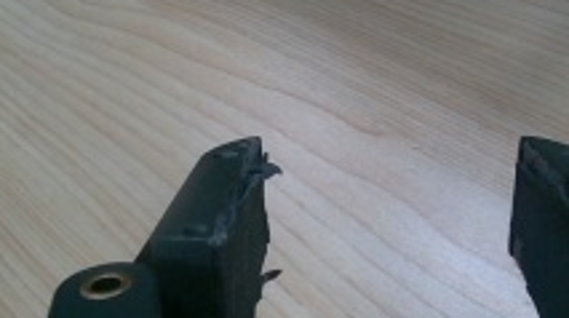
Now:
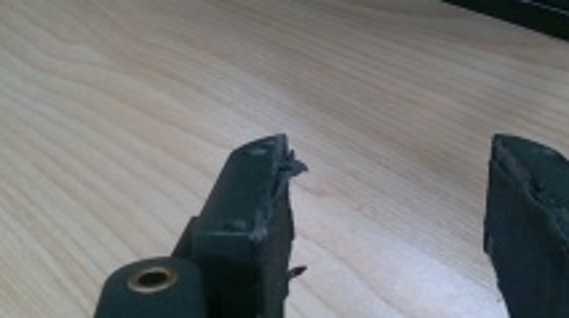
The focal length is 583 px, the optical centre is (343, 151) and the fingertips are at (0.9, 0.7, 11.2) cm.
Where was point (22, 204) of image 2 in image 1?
[63, 150]
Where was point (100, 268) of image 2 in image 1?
[147, 212]
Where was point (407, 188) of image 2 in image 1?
[469, 127]
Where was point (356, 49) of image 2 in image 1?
out of view
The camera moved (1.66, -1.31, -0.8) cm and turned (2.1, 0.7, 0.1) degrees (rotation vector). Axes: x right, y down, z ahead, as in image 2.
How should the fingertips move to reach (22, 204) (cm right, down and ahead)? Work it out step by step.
Match in image 1: (63, 150)
Lens distortion: small
With the camera's turn undone = (63, 150) rotated by (-2.1, -0.7, -0.1) degrees = (54, 172)
Shift in x = 54 - 22 = 32 px
Pixels from centre = 54 - 343 = -289 px
Depth = (focal length * move right - pixels from centre * move ahead) / shift = (583 * 1.66 - (-289) * (-0.8)) / 32 = (967.78 - 231.2) / 32 = 736.58 / 32 = 23.0 cm
Right of the camera = (x - centre x) * depth / focal length = (22 - 343) * 23.0 / 583 = -12.7 cm
Down from the camera = (y - centre y) * depth / focal length = (204 - 151) * 23.0 / 583 = 2.1 cm
From the fingertips = (right, down, depth) - fingertips = (-12.7, 2.1, 23.0) - (0.9, 0.7, 11.2) = (-13.6, 1.4, 11.8) cm
Would closing now pinch that exact spot? no
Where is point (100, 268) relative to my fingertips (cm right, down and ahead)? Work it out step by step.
Match in image 1: (147, 212)
Lens distortion: small
With the camera's turn undone = (147, 212) rotated by (-2.1, -0.7, -0.1) degrees = (138, 234)
Shift in x = 138 - 100 = 38 px
Pixels from centre = 138 - 343 = -205 px
Depth = (focal length * move right - pixels from centre * move ahead) / shift = (583 * 1.66 - (-205) * (-0.8)) / 38 = (967.78 - 164) / 38 = 803.78 / 38 = 21.2 cm
Right of the camera = (x - centre x) * depth / focal length = (100 - 343) * 21.2 / 583 = -8.8 cm
Down from the camera = (y - centre y) * depth / focal length = (268 - 151) * 21.2 / 583 = 4.3 cm
From the fingertips = (right, down, depth) - fingertips = (-8.8, 4.3, 21.2) - (0.9, 0.7, 11.2) = (-9.7, 3.6, 10.0) cm
Would closing now pinch that exact spot? no
